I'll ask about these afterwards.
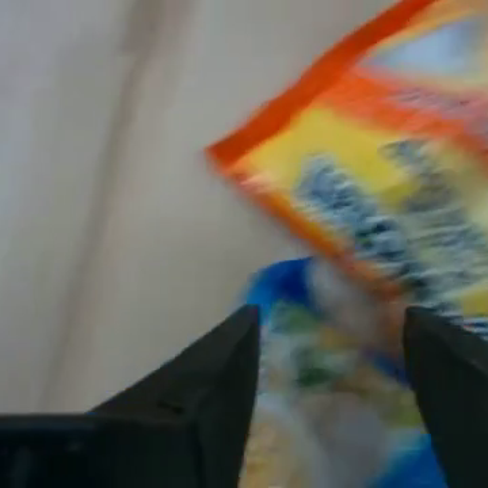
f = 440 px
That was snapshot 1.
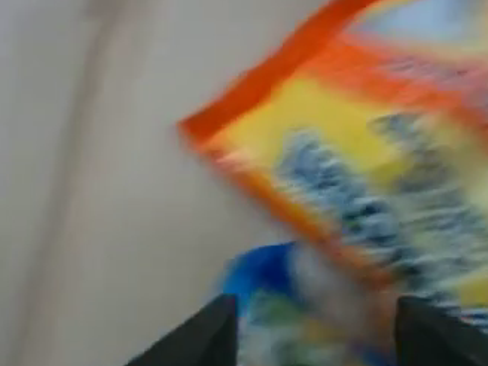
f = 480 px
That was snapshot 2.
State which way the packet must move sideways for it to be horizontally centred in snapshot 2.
Left.
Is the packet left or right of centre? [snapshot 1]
Right.
